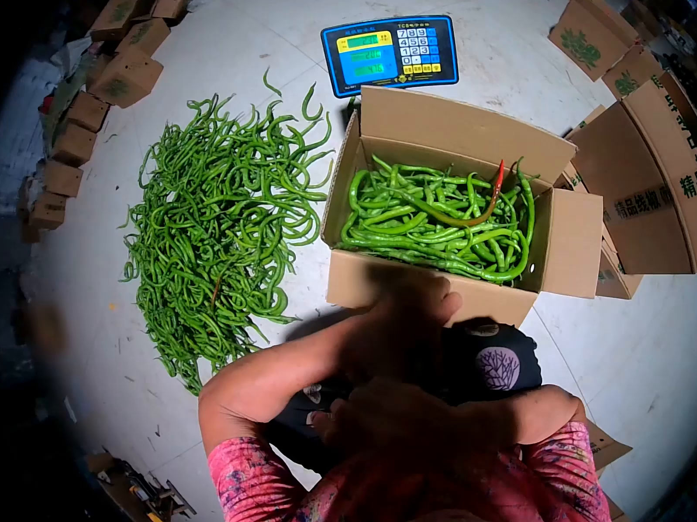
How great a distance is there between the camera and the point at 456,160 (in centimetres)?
40.3

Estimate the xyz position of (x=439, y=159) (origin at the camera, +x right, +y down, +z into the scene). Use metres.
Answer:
(0.154, -0.176, 0.422)

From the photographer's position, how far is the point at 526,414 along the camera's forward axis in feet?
0.628

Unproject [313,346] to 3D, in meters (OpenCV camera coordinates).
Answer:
(-0.040, 0.093, 0.284)

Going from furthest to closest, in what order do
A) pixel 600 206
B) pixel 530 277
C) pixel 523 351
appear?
pixel 530 277 > pixel 600 206 > pixel 523 351

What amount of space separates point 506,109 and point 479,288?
0.725 m

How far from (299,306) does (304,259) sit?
13.5 cm

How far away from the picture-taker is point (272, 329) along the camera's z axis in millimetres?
758

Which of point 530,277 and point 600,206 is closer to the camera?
point 600,206

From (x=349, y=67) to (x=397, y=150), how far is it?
192 millimetres

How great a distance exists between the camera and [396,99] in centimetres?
32.8

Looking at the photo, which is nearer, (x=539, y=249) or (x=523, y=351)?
(x=523, y=351)

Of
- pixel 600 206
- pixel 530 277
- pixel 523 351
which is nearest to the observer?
pixel 523 351

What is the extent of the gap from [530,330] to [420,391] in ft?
2.399

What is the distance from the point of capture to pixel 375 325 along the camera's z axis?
0.283 m

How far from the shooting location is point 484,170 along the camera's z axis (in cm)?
40.4

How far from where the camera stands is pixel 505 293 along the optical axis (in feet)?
1.227

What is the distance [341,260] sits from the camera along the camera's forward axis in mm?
404

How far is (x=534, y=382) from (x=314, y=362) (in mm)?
264

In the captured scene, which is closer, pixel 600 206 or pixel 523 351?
pixel 523 351

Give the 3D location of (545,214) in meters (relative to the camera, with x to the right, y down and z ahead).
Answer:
(0.348, -0.086, 0.380)

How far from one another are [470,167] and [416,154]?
0.098 meters

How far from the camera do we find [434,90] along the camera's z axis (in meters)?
0.744
